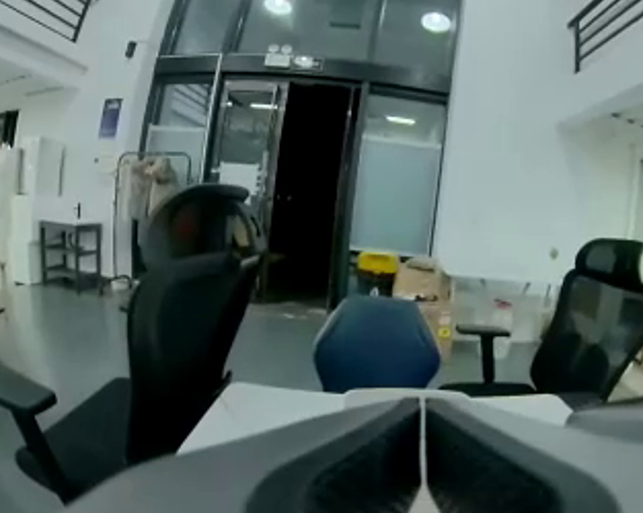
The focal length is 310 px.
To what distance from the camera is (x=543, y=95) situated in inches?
95.85

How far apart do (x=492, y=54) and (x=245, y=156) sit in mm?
2818

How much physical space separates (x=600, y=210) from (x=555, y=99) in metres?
1.346

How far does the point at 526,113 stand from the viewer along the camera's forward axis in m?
2.511

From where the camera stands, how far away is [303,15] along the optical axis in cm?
316.2

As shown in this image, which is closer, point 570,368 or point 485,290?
point 570,368

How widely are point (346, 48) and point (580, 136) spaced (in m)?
2.777

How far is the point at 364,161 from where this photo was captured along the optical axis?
3208 millimetres

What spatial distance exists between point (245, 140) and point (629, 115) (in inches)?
166.59

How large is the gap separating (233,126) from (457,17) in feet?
9.077

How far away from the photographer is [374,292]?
2993mm

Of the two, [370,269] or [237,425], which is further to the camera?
[370,269]

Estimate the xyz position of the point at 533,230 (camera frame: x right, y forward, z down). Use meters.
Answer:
(2.116, 2.644, -0.265)

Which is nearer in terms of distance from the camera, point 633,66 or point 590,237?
point 633,66

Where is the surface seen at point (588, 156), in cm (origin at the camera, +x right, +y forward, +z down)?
(276.3, 239.5, -110.8)

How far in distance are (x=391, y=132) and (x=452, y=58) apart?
111.3cm

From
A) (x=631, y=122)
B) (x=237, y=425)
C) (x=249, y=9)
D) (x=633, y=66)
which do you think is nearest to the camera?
(x=237, y=425)

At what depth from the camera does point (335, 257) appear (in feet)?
10.759

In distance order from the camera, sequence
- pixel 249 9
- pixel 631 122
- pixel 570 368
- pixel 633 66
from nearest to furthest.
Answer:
1. pixel 570 368
2. pixel 633 66
3. pixel 631 122
4. pixel 249 9

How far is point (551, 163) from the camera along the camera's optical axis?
2510 millimetres

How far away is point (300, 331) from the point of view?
2.907m

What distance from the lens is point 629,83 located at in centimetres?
138.6

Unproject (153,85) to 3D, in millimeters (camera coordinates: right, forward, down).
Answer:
(-2123, 3491, -1979)
